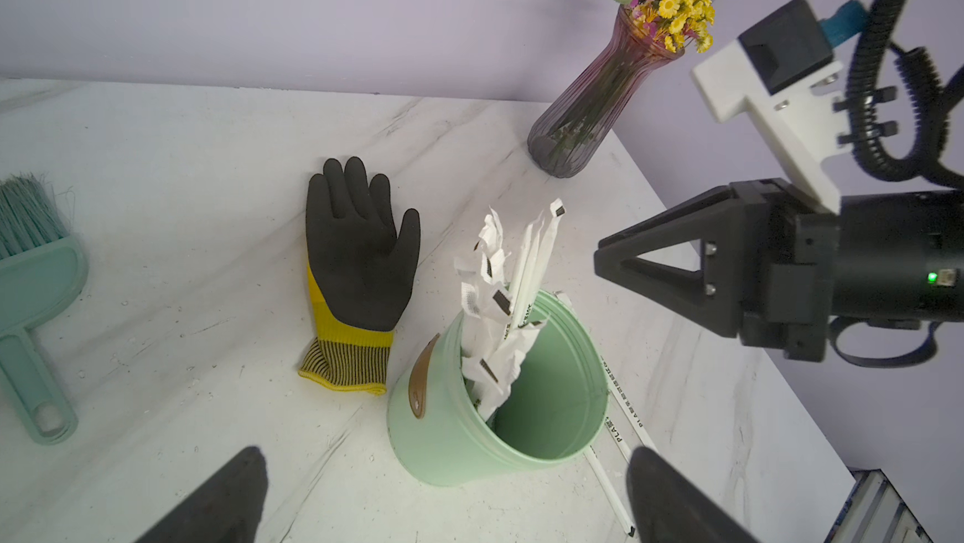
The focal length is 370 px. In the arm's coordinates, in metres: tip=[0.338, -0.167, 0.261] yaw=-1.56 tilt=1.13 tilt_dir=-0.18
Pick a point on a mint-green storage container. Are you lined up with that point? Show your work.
Mint-green storage container: at (550, 417)
Going straight down, the gripper lands at: (330, 518)
Offset right in the picture ≈ 0.133 m
Offset up in the picture ≈ 0.055 m
Picture right, in the arm's axes = (cos(yaw), sin(yaw)) = (cos(-1.56), sin(-1.56)) = (0.011, -1.000)
Picture up, in the arm's axes = (-sin(yaw), cos(yaw)) = (1.000, 0.011)
Move = offset right · picture right + offset up · picture up = 0.133 · (0.011, -1.000) + 0.055 · (1.000, 0.011) = (0.056, -0.132) m
Target = tip + move = (0.338, -0.167) + (0.056, -0.132) = (0.394, -0.299) m
Distance to move = √(0.056² + (-0.132)²) = 0.143 m
Lined up (within 0.02 m)? 0.143 ≥ 0.02, so no
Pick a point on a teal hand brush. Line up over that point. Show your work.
Teal hand brush: at (26, 246)
Going straight down, the gripper lands at: (330, 518)
Offset right in the picture ≈ -0.251 m
Offset up in the picture ≈ 0.155 m
Picture right, in the arm's axes = (cos(yaw), sin(yaw)) = (cos(-1.56), sin(-1.56)) = (0.011, -1.000)
Picture up, in the arm's axes = (-sin(yaw), cos(yaw)) = (1.000, 0.011)
Move = offset right · picture right + offset up · picture up = -0.251 · (0.011, -1.000) + 0.155 · (1.000, 0.011) = (0.152, 0.253) m
Target = tip + move = (0.338, -0.167) + (0.152, 0.253) = (0.490, 0.086) m
Distance to move = √(0.152² + 0.253²) = 0.295 m
Lined up to begin with (within 0.02 m)? 0.295 ≥ 0.02, so no
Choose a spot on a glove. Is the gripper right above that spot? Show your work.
Glove: at (362, 260)
Going straight down, the gripper lands at: (330, 518)
Offset right in the picture ≈ -0.008 m, ignoring height (the point only appears right of the landing spot because of the viewpoint)
Offset up in the picture ≈ 0.201 m
Picture right, in the arm's axes = (cos(yaw), sin(yaw)) = (cos(-1.56), sin(-1.56)) = (0.011, -1.000)
Picture up, in the arm's axes = (-sin(yaw), cos(yaw)) = (1.000, 0.011)
Move = offset right · picture right + offset up · picture up = -0.008 · (0.011, -1.000) + 0.201 · (1.000, 0.011) = (0.201, 0.010) m
Target = tip + move = (0.338, -0.167) + (0.201, 0.010) = (0.539, -0.157) m
Distance to move = √(0.201² + 0.010²) = 0.201 m
Lined up (within 0.02 m)? 0.201 ≥ 0.02, so no
